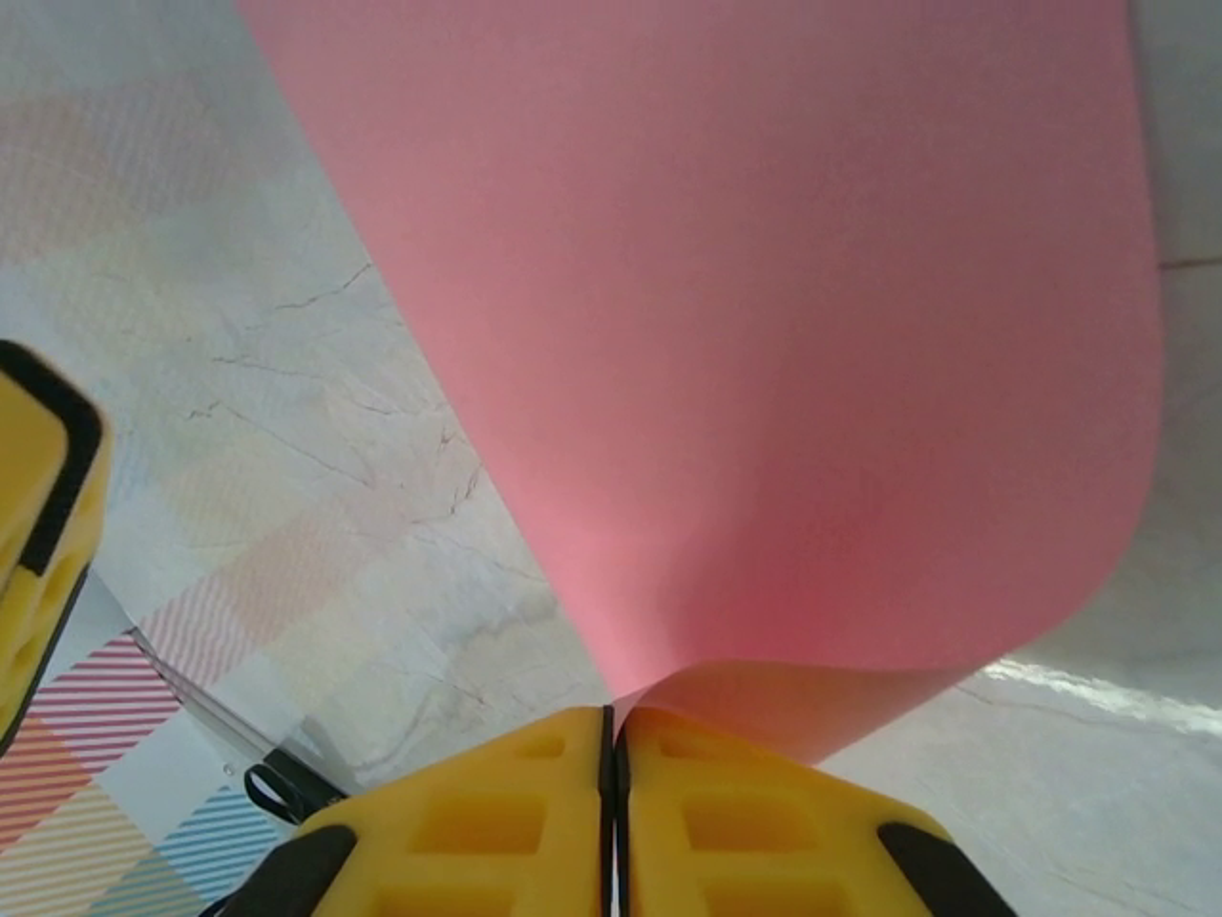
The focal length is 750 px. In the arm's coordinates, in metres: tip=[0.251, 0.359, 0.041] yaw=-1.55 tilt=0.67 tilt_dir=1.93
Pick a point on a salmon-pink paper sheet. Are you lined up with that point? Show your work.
Salmon-pink paper sheet: at (774, 287)
Where the gripper would land, going straight down: (715, 618)
Gap right in the picture ≈ 0.001 m
Gap up in the picture ≈ 0.051 m
Picture right, in the arm's axes = (cos(yaw), sin(yaw)) = (cos(-1.55), sin(-1.55)) = (0.021, -1.000)
Picture up, in the arm's axes = (-sin(yaw), cos(yaw)) = (1.000, 0.021)
Move = gap right × picture right + gap up × picture up = 0.001 × (0.021, -1.000) + 0.051 × (1.000, 0.021) = (0.051, 0.000) m
Target = tip + move = (0.251, 0.359) + (0.051, 0.000) = (0.302, 0.359) m
Length of the move = √(0.051² + 0.000²) = 0.051 m
Lined up (within 0.02 m)? 0.051 ≥ 0.02, so no
